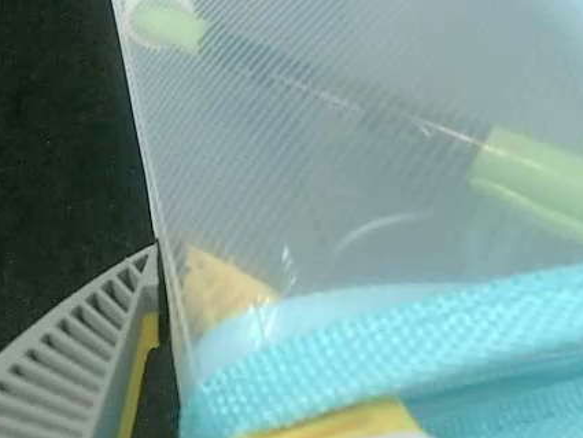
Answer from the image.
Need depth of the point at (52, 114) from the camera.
Around 27.2 cm
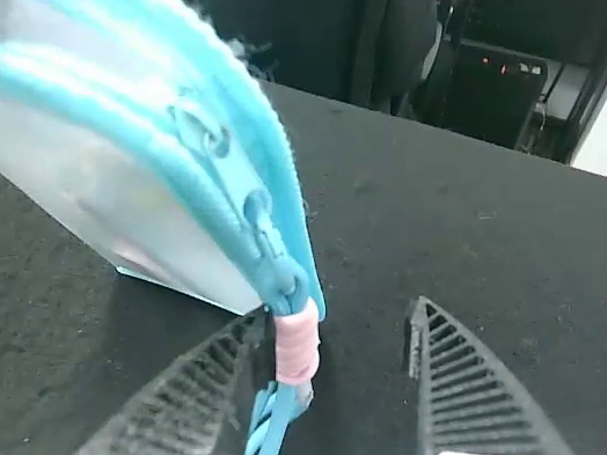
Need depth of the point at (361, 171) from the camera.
Around 36.7 cm
